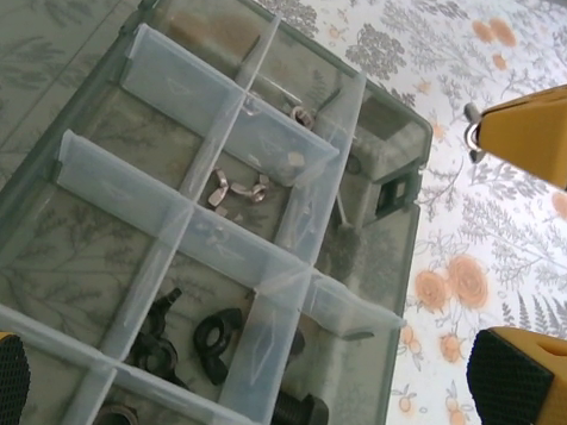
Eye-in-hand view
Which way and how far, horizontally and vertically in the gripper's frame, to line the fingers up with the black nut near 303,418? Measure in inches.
Shift 1.2in to the right and 5.3in down.
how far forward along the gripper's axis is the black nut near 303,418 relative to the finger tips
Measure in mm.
That'd be 89mm.
